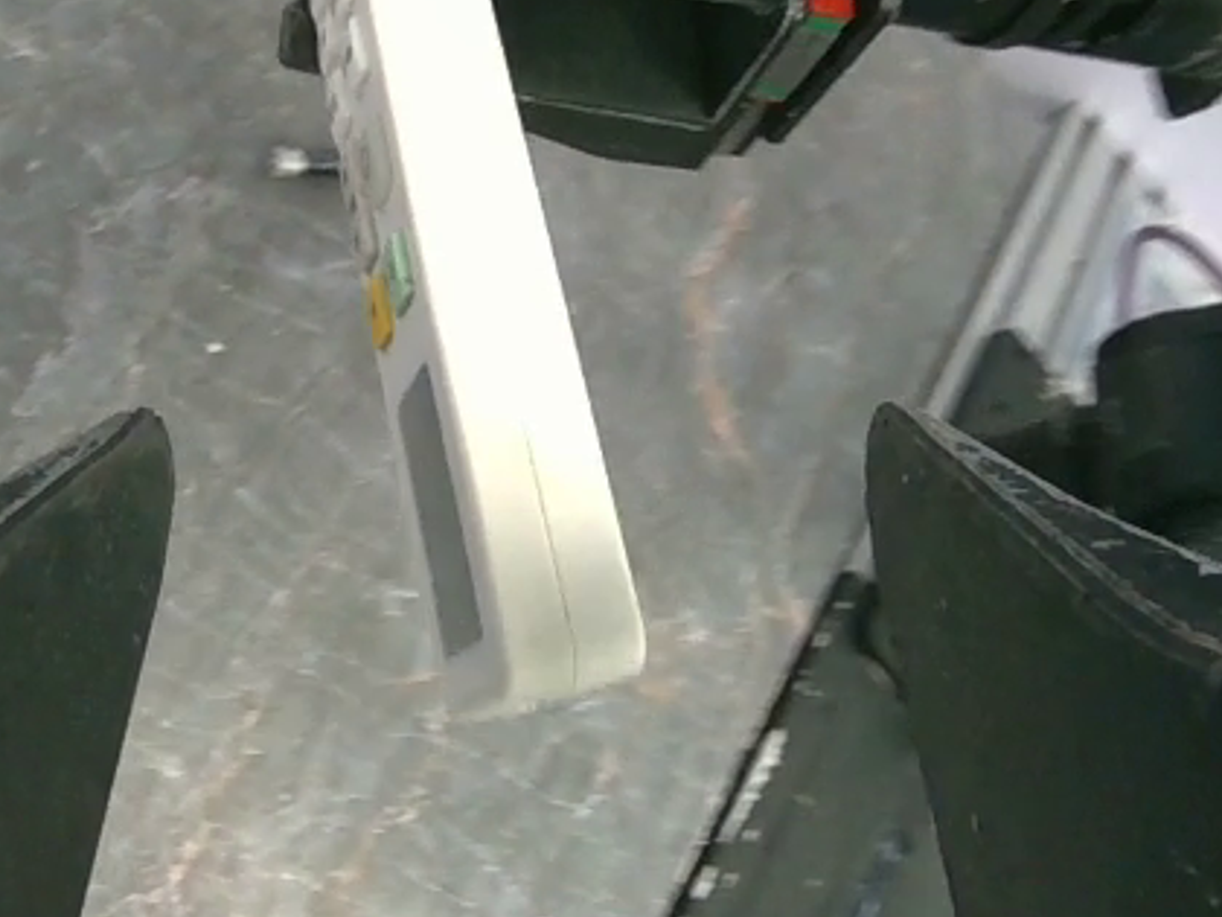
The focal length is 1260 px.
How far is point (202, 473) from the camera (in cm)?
36.4
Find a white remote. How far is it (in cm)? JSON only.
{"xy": [507, 490], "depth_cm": 16.1}
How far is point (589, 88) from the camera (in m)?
0.230
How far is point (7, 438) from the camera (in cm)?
33.9
